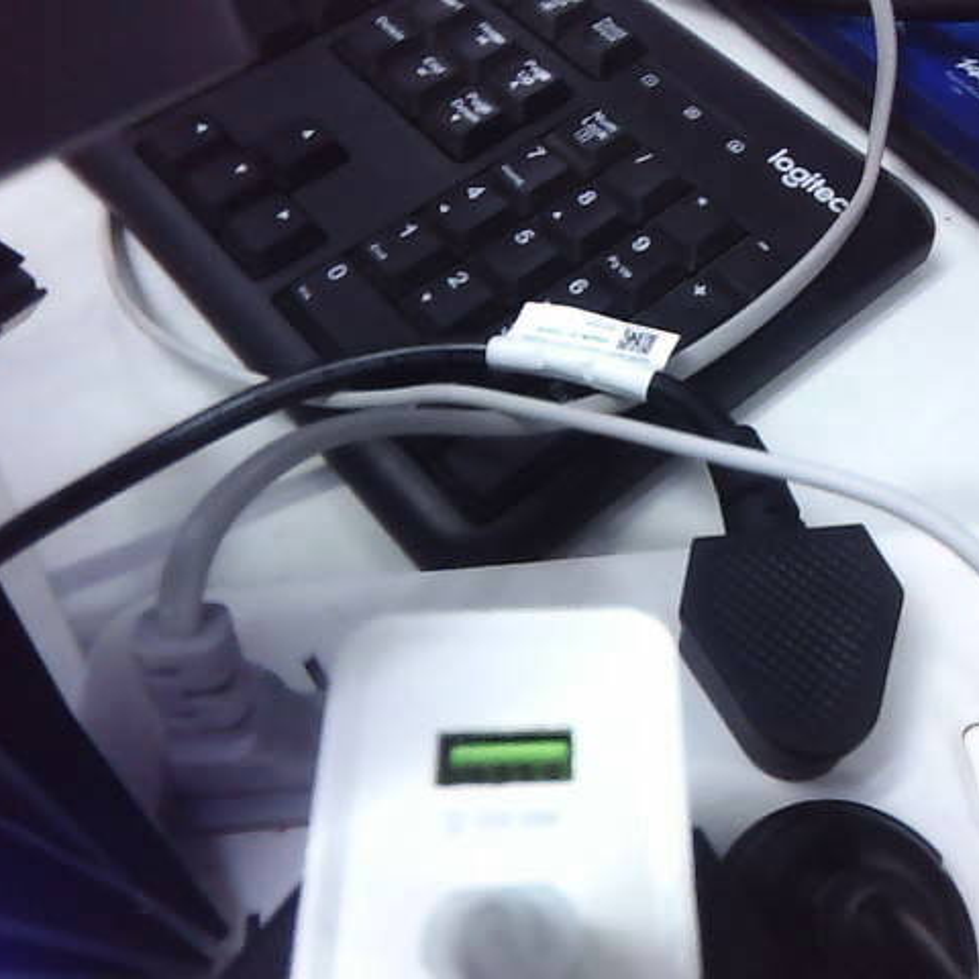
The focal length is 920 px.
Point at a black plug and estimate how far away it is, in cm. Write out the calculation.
Pixel: (788, 606)
Edge pixels: (791, 527), (791, 778)
Apparent span = 778 - 527 = 251 px
Physical span ≈ 3.8 cm
Depth = focal length · physical span / apparent span = 920 · 3.8 / 251 = 13.9 cm
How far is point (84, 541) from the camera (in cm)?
19.6
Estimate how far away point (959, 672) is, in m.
0.15
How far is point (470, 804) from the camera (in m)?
0.08
